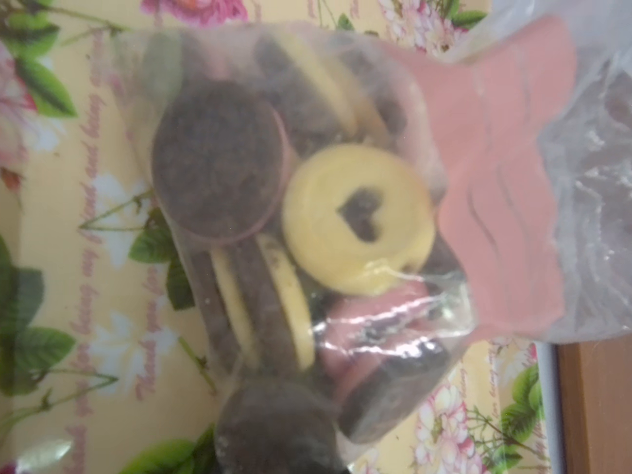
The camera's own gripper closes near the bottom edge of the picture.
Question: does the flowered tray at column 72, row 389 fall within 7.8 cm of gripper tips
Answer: yes

